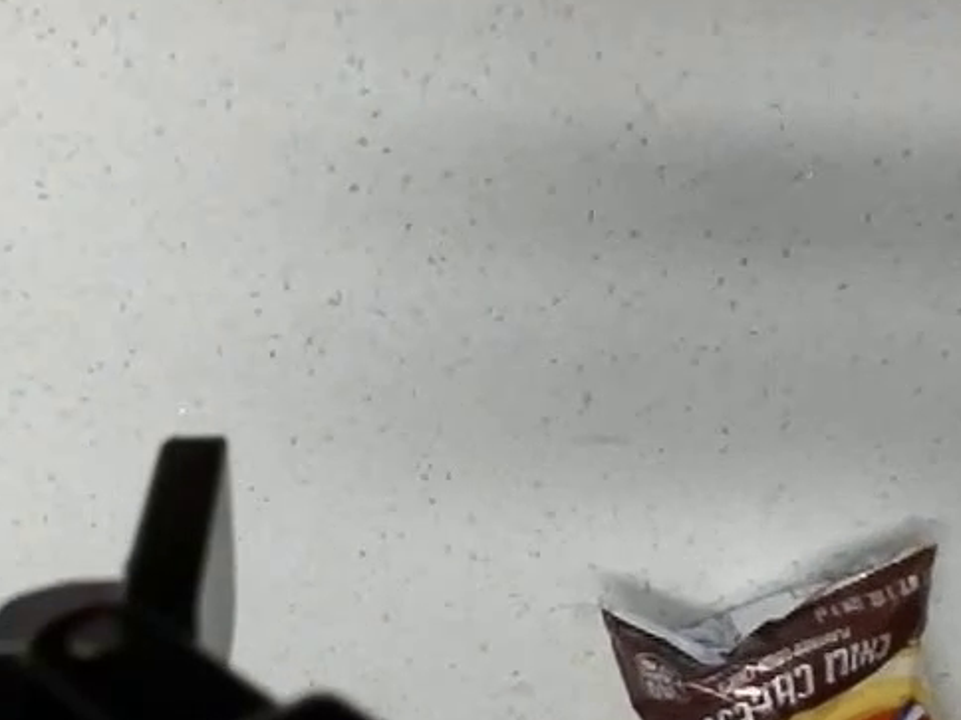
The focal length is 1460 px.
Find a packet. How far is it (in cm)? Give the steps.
Location: (779, 691)
Endpoints: (627, 693), (920, 667)
Span in pixels = √((920 − 627)² + (693 − 667)²) = 294 px
True span ≈ 9.7 cm
Depth = focal length × true span / span in pixels = 1460 × 9.7 / 294 = 48.2 cm
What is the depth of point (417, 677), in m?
0.524
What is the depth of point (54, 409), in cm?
49.7
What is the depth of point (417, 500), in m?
0.492
